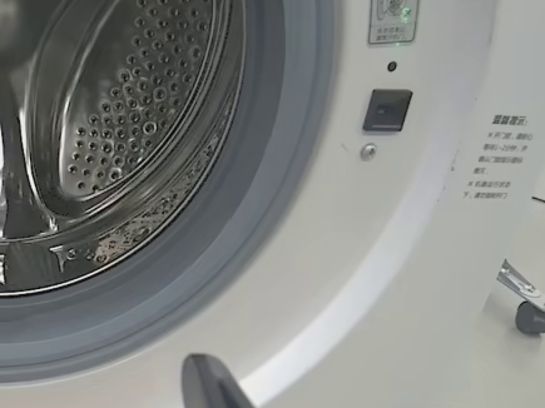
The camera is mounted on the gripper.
Operator: What depth would a depth sensor at the camera report for the spot at pixel 74,110 (centimeters)? A rough figure will do.
Robot: 34 cm
Operator: What depth would a depth sensor at the camera report for the spot at pixel 100,56 (centimeters)? A rough figure will do.
Robot: 34 cm
Operator: What depth would a depth sensor at the camera report for the spot at pixel 508,133 (centimeters)? A rough figure will do.
Robot: 35 cm
Operator: What depth would a depth sensor at the camera report for the spot at pixel 380,363 (centimeters)? A rough figure will do.
Robot: 42 cm
Operator: What depth would a depth sensor at the camera report for the spot at pixel 1,130 (centimeters)? A rough figure will do.
Robot: 34 cm
Operator: What depth would a depth sensor at the camera report for the spot at pixel 21,342 (centimeters)? A rough figure will do.
Robot: 34 cm
Operator: Please tell me the depth of the spot at pixel 406,368 as seen from the camera. Give it in centimeters. A rough figure will do.
Robot: 42 cm
